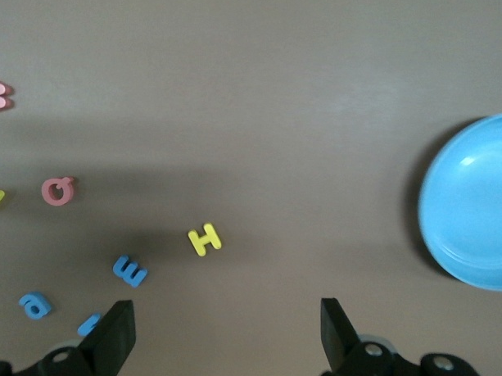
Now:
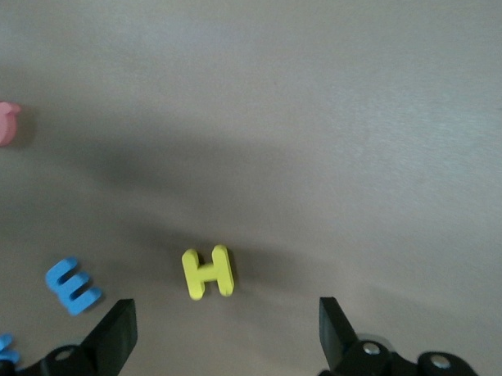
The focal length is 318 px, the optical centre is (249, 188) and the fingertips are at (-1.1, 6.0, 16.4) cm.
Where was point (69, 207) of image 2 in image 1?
[116, 226]
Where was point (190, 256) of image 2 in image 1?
[192, 233]
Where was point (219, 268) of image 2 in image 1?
[211, 235]
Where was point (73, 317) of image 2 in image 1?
[135, 289]
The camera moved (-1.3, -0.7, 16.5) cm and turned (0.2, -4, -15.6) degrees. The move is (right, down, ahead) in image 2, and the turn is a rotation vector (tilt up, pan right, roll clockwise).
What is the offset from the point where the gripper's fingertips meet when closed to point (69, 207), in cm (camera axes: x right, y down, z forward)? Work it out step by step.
Match in image 1: (116, 226)
Lens distortion: small
Without the rotation = (116, 226) rotated by (-0.2, 4, 15.6) degrees = (136, 193)
Parallax in x = 136 - 69 = 67 px
Pixels from centre = 136 - 249 = -113 px
Depth = (focal length * move right - pixels from centre * move ahead) / parallax = (318 * (-1.3) - (-113) * 16.5) / 67 = (-413.4 - (-1864.5)) / 67 = 1451.1 / 67 = 21.7 cm
Right of the camera ≈ -12.5 cm
Down from the camera ≈ 1.3 cm
From the fingertips = (right, down, depth) - fingertips = (-12.5, 1.3, 21.7) - (-1.1, 6.0, 16.4) = (-11.4, -4.7, 5.3) cm
If I closed now, would that point be between the fingertips? no
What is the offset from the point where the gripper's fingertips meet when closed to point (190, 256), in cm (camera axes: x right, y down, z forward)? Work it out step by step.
Match in image 1: (192, 233)
Lens distortion: small
Without the rotation = (192, 233) rotated by (-0.2, 4, 15.6) degrees = (204, 220)
Parallax in y = 220 - 256 = -36 px
Pixels from centre = 220 - 188 = 32 px
Depth = (focal length * move down - pixels from centre * move ahead) / parallax = (318 * (-0.7) - 32 * 16.5) / (-36) = (-222.6 - 528) / (-36) = -750.6 / (-36) = 20.9 cm
Right of the camera = (x - centre x) * depth / focal length = (190 - 249) * 20.9 / 318 = -3.9 cm
Down from the camera = (y - centre y) * depth / focal length = (256 - 188) * 20.9 / 318 = 4.5 cm
From the fingertips = (right, down, depth) - fingertips = (-3.9, 4.5, 20.9) - (-1.1, 6.0, 16.4) = (-2.8, -1.5, 4.5) cm
If I closed now, would that point be between the fingertips? no
